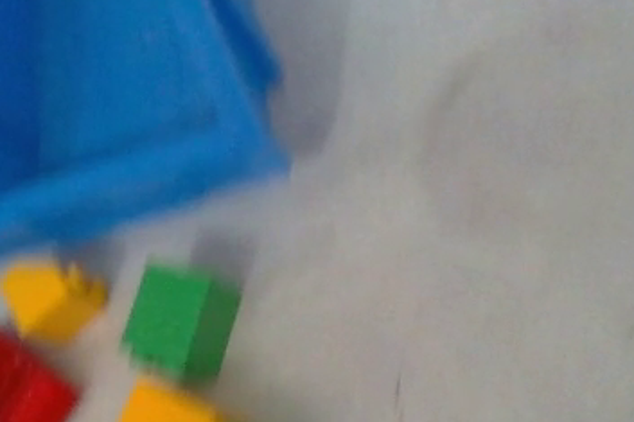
**Question:** Packing a shelf left to right in the order shown in the photo, does the red lego located at (0,374) go in before or after the green lego located at (184,315)?
**Answer:** before

**Question:** Would light from a torch held at the green lego located at (184,315) have to travel right or left across the picture to reach the red lego located at (0,374)?
**Answer:** left

